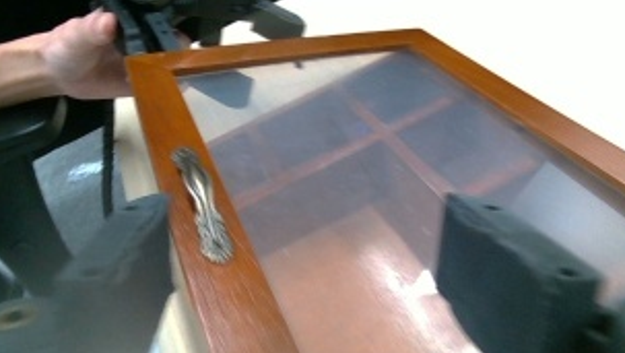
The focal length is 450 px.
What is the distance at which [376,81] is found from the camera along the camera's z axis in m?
0.268

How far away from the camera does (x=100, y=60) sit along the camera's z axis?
1.081 feet

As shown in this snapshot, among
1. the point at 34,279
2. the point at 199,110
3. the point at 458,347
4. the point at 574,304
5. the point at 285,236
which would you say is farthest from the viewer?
the point at 34,279

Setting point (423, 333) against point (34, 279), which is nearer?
point (423, 333)

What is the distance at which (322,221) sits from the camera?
183 mm

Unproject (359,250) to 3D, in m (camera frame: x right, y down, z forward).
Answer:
(0.018, 0.029, 0.175)

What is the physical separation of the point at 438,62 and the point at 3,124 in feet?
1.125

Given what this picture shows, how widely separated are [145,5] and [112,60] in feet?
0.260

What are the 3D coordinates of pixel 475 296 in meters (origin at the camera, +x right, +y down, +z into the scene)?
(0.034, 0.026, 0.098)

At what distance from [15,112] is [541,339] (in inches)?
16.41

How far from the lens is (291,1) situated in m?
0.545

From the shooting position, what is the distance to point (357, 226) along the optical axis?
0.184 m

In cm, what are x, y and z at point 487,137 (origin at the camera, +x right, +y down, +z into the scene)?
(8.8, -2.0, 23.9)

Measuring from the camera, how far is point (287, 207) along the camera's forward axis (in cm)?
18.5

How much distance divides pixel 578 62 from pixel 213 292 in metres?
0.330

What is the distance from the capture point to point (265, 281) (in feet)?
0.477

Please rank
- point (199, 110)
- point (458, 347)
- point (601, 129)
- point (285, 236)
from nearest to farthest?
point (458, 347), point (285, 236), point (199, 110), point (601, 129)

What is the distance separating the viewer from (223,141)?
0.208 meters

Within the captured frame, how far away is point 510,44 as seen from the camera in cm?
38.1

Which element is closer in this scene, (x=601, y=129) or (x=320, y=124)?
(x=320, y=124)

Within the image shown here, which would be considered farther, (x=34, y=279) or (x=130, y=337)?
(x=34, y=279)

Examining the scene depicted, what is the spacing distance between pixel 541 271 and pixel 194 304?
0.088m

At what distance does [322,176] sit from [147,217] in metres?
0.112
